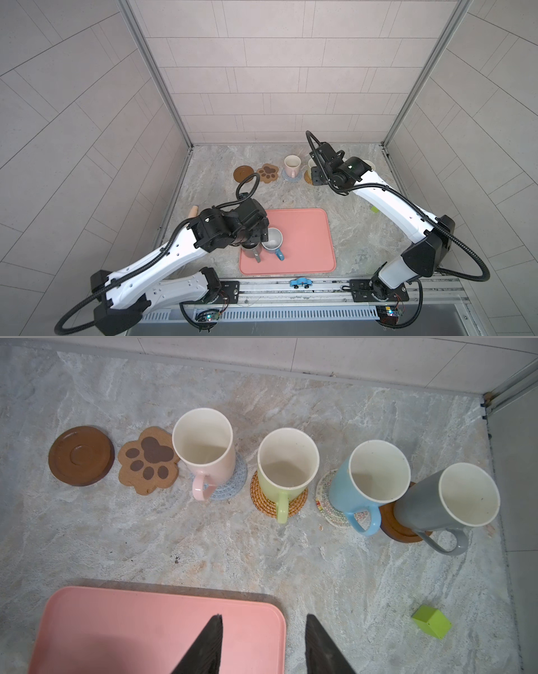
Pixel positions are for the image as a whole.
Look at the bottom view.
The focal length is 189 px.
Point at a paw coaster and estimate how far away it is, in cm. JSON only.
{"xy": [148, 460], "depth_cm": 36.7}
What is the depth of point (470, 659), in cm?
31.4
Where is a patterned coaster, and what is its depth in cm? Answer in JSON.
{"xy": [325, 504], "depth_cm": 34.9}
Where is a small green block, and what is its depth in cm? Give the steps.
Pixel: (431, 621)
Opposite edges: (423, 631), (440, 611)
Span in pixels = √((440 - 423)² + (631 - 611)²) = 26 px
True span ≈ 4.0 cm
Distance = focal length · true span / span in pixels = 189 · 4.0 / 26 = 29.1 cm
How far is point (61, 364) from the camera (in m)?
0.410
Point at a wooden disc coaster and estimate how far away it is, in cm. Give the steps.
Pixel: (81, 456)
Opposite edges: (62, 433), (100, 479)
Span in pixels = √((100 - 62)² + (479 - 433)²) = 60 px
True span ≈ 11.8 cm
Distance = focal length · true span / span in pixels = 189 · 11.8 / 60 = 37.2 cm
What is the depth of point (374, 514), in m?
0.248
